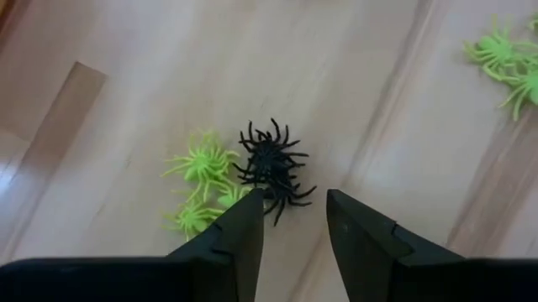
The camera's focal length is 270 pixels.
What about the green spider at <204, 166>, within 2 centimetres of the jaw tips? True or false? false
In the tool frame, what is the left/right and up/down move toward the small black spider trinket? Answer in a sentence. The planar move that aligns the end effector with the small black spider trinket is 1.0 centimetres to the left and 0.4 centimetres up.
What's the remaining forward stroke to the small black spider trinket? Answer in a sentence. The approach depth from the fingertips to the small black spider trinket is about 3.1 centimetres.
